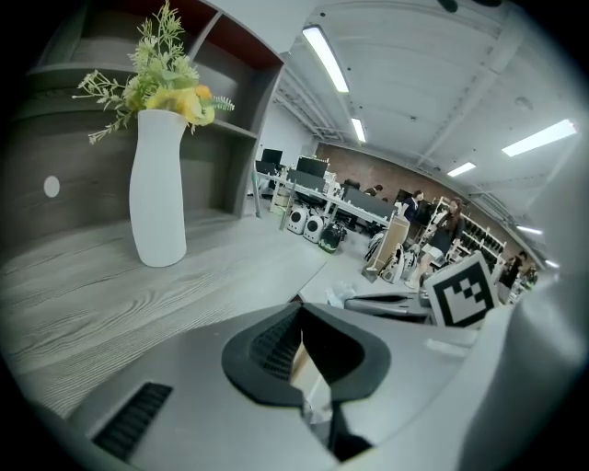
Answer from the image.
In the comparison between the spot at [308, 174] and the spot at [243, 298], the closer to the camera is the spot at [243, 298].
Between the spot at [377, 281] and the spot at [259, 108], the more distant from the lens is the spot at [377, 281].
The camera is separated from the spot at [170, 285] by 16.2 cm.
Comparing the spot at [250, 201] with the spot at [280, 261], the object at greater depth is the spot at [250, 201].
